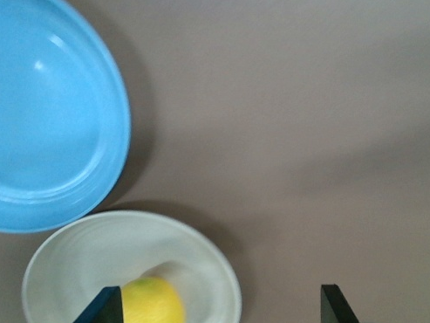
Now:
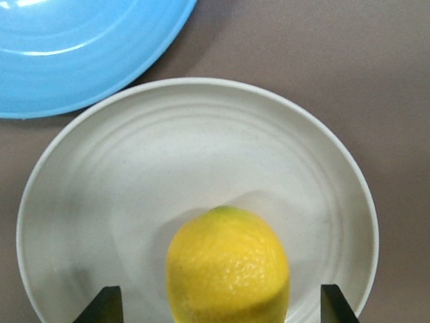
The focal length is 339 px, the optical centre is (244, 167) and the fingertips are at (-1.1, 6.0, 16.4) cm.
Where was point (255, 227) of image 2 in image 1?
[157, 294]
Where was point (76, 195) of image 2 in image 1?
[58, 264]
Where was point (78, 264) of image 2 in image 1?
[62, 303]
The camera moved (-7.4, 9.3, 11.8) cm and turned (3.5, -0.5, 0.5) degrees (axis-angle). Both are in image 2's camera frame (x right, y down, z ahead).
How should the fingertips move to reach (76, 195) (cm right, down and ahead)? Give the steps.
Match in image 1: (58, 264)
Lens distortion: small
With the camera's turn undone = (58, 264) rotated by (-3.5, 0.5, -0.5) degrees = (59, 288)
Shift in y = 288 - 195 = 93 px
Pixels from centre = 288 - 167 = 121 px
Depth = (focal length × move down - pixels from centre × move ahead) / shift = (339 × 9.3 - 121 × 11.8) / 93 = (3152.7 - 1427.8) / 93 = 1724.9 / 93 = 18.5 cm
Right of the camera = (x - centre x) × depth / focal length = (76 - 244) × 18.5 / 339 = -9.2 cm
Down from the camera = (y - centre y) × depth / focal length = (195 - 167) × 18.5 / 339 = 1.5 cm
Offset = (right, down, depth) - fingertips = (-9.2, 1.5, 18.5) - (-1.1, 6.0, 16.4) = (-8.1, -4.5, 2.1) cm
Would the fingertips close on that exact spot? no
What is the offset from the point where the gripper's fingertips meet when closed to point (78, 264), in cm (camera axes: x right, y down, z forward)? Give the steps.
Match in image 1: (62, 303)
Lens distortion: small
With the camera's turn undone = (62, 303) rotated by (-3.5, 0.5, -0.5) degrees = (62, 329)
Shift in y = 329 - 264 = 65 px
Pixels from centre = 329 - 167 = 162 px
Depth = (focal length × move down - pixels from centre × move ahead) / shift = (339 × 9.3 - 162 × 11.8) / 65 = (3152.7 - 1911.6) / 65 = 1241.1 / 65 = 19.1 cm
Right of the camera = (x - centre x) × depth / focal length = (78 - 244) × 19.1 / 339 = -9.4 cm
Down from the camera = (y - centre y) × depth / focal length = (264 - 167) × 19.1 / 339 = 5.5 cm
Offset = (right, down, depth) - fingertips = (-9.4, 5.5, 19.1) - (-1.1, 6.0, 16.4) = (-8.3, -0.5, 2.7) cm
Would the fingertips close on that exact spot? no
